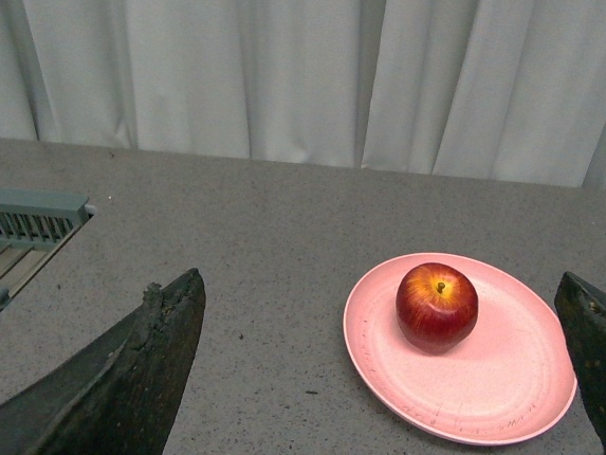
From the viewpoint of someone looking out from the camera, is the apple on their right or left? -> Right
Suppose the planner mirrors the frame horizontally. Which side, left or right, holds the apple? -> Left
